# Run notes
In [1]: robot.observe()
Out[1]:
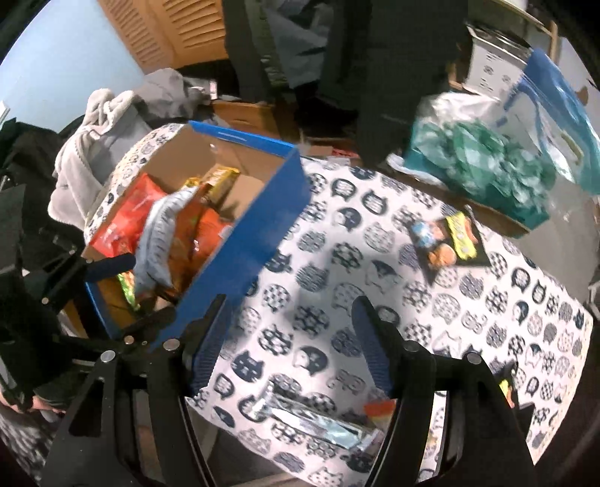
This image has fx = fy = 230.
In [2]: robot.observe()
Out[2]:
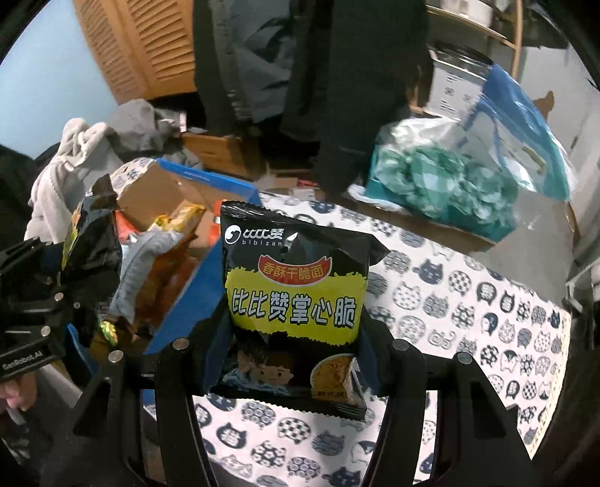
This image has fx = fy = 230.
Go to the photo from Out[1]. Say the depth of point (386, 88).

Point (386, 88) is at a depth of 27.8 centimeters.

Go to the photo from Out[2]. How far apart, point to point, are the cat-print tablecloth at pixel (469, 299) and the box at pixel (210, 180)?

The cat-print tablecloth at pixel (469, 299) and the box at pixel (210, 180) are 41.0 centimeters apart.

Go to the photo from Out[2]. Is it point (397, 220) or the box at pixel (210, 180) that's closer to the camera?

Between point (397, 220) and the box at pixel (210, 180), the lens is nearest to the box at pixel (210, 180).

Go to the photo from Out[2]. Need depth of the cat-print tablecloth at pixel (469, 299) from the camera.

The depth of the cat-print tablecloth at pixel (469, 299) is 25.6 centimeters.

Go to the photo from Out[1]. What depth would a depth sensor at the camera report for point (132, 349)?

Point (132, 349) sits 11.4 centimeters from the camera.

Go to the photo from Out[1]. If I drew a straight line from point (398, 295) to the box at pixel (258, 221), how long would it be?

Between point (398, 295) and the box at pixel (258, 221), the distance is 18.9 centimeters.

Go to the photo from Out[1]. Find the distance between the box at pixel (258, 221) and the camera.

The estimated depth of the box at pixel (258, 221) from the camera is 24.5 centimeters.

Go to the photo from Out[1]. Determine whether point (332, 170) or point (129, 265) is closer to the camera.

Measured from the camera, the closer of point (332, 170) and point (129, 265) is point (129, 265).

